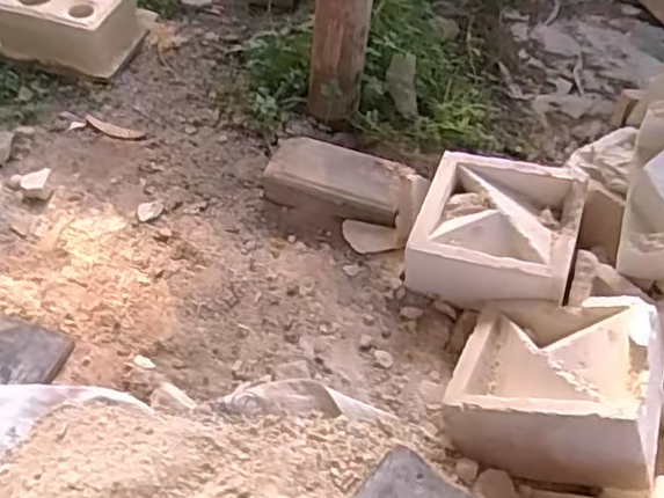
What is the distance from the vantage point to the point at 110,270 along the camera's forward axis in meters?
0.963

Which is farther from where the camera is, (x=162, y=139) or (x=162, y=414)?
(x=162, y=139)

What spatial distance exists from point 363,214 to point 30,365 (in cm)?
47.8

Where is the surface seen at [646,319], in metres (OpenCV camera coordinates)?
(0.346, 0.077, 0.770)

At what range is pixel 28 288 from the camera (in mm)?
934

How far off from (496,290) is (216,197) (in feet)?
1.498

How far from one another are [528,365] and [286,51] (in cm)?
73.5

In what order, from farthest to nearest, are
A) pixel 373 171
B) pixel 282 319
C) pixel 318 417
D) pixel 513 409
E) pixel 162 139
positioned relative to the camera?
pixel 162 139 > pixel 373 171 > pixel 282 319 > pixel 318 417 > pixel 513 409

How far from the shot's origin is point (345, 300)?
3.084ft

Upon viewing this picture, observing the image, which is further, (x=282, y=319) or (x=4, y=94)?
(x=4, y=94)

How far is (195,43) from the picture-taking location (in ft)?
4.693

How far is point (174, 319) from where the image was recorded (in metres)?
0.911

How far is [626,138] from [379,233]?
1.319ft

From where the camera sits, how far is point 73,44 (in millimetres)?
1300

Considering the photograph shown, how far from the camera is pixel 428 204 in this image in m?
0.950

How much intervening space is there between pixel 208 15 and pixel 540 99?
2.368 feet

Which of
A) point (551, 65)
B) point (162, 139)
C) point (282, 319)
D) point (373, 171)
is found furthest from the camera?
point (551, 65)

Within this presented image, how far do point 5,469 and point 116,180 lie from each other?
1.651 ft

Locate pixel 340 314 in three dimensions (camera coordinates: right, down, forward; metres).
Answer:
(0.011, 0.086, 0.921)

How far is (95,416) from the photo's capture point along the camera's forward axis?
0.791 meters

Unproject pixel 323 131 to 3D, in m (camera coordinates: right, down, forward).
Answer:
(-0.014, -0.197, 1.173)

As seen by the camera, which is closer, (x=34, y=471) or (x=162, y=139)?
(x=34, y=471)

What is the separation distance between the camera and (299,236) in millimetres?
1025
